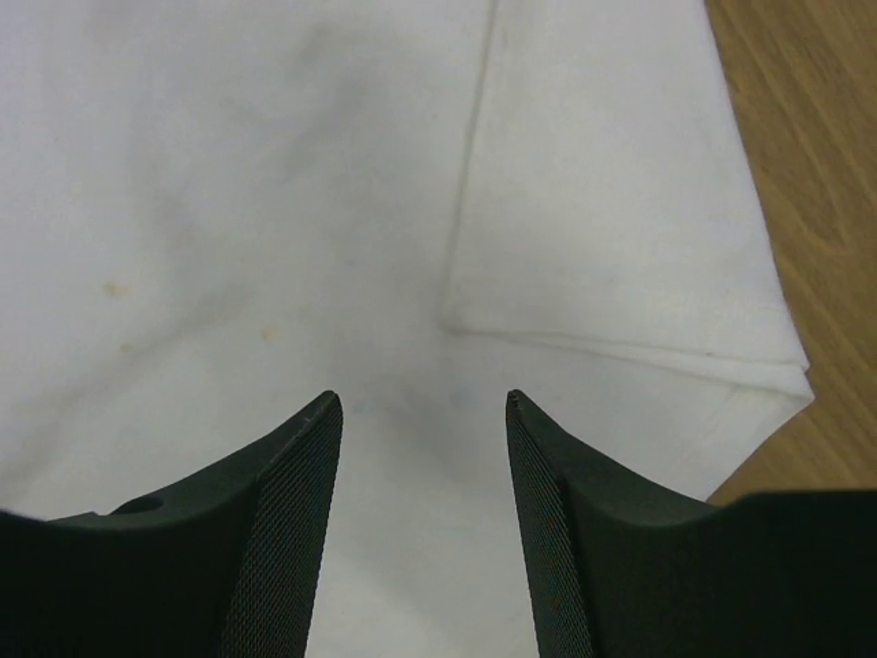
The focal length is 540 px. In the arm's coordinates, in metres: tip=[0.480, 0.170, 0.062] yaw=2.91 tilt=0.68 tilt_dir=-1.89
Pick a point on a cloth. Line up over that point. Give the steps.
Cloth: pixel (236, 177)
Spot straight below the gripper: (416, 365)
Error right in the image ~ -0.056 m
Error up in the image ~ 0.064 m
Image right, in the arm's axes = (cos(yaw), sin(yaw)) = (cos(2.91), sin(2.91)) = (-0.973, 0.230)
Image up, in the arm's axes = (-sin(yaw), cos(yaw)) = (-0.230, -0.973)
Move = error right * image right + error up * image up = -0.056 * (-0.973, 0.230) + 0.064 * (-0.230, -0.973) = (0.040, -0.075) m
New position = tip + move = (0.480, 0.170) + (0.040, -0.075) = (0.520, 0.095) m
Distance to move = sqrt(0.040**2 + (-0.075)**2) = 0.085 m
Lined up to begin with (within 0.02 m)? 0.085 >= 0.02, so no
